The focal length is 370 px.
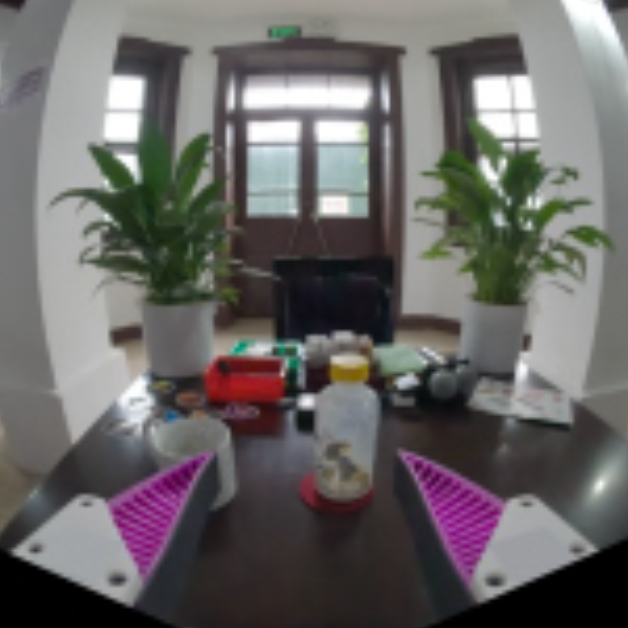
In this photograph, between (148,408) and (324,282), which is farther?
(324,282)

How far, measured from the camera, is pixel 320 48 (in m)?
2.95

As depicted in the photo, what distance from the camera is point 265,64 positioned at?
3.26 metres

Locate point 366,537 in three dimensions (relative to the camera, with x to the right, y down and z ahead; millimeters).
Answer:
(56, 231, 325)

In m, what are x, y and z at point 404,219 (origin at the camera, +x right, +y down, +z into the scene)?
(0.882, -0.918, 3.430)

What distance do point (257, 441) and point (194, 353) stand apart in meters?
0.29

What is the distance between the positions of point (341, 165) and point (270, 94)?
3.723 feet

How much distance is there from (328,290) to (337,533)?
914 millimetres

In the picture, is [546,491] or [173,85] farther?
[173,85]

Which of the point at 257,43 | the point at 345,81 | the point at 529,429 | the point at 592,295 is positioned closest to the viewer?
the point at 529,429

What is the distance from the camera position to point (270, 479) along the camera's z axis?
0.43 meters

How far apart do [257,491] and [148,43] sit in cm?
388.8

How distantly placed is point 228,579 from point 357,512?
16.5cm

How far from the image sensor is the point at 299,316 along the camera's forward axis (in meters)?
1.22

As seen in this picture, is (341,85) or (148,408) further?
(341,85)

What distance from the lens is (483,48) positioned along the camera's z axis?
2492 millimetres

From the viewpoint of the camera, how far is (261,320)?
396.3 centimetres

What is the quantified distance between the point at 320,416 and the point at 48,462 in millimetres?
1519

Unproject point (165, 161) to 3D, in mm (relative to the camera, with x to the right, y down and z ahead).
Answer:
(-293, -304, 640)

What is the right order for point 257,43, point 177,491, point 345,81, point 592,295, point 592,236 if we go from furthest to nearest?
point 345,81 → point 257,43 → point 592,295 → point 592,236 → point 177,491

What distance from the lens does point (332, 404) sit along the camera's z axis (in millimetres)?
363

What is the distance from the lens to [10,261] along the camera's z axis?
1005 millimetres

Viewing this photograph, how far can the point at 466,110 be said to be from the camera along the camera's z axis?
10.057 ft
